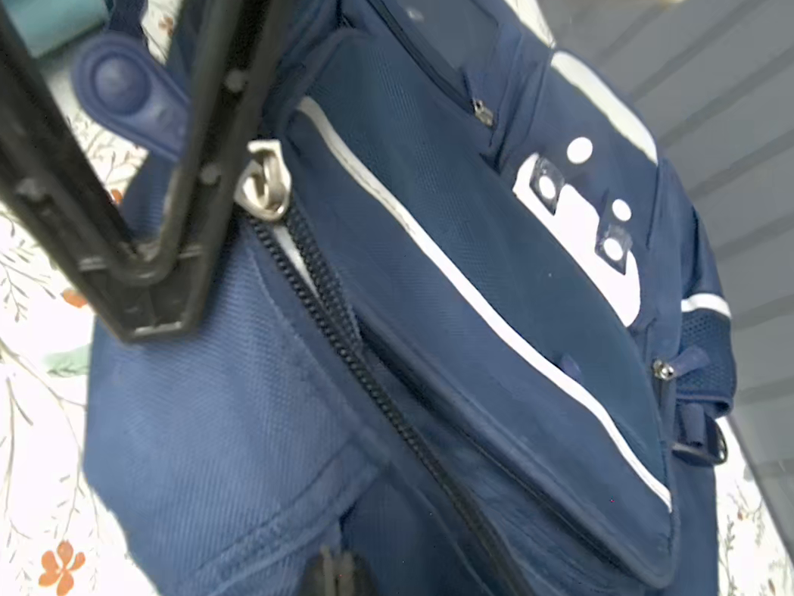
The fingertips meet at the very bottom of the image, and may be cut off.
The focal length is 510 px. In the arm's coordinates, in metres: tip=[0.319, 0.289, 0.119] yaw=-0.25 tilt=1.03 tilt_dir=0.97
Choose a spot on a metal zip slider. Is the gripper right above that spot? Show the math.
Metal zip slider: pixel (263, 205)
Spot straight below the gripper: (285, 585)
Gap right in the picture ≈ -0.025 m
Gap up in the picture ≈ 0.064 m
Picture right, in the arm's axes = (cos(yaw), sin(yaw)) = (cos(-0.25), sin(-0.25)) = (0.969, -0.247)
Picture up, in the arm's axes = (-sin(yaw), cos(yaw)) = (0.247, 0.969)
Move = gap right × picture right + gap up × picture up = -0.025 × (0.969, -0.247) + 0.064 × (0.247, 0.969) = (-0.008, 0.068) m
Target = tip + move = (0.319, 0.289) + (-0.008, 0.068) = (0.311, 0.357) m
Distance to move = √((-0.008)² + 0.068²) = 0.068 m
Lined up (within 0.02 m)? 0.068 ≥ 0.02, so no
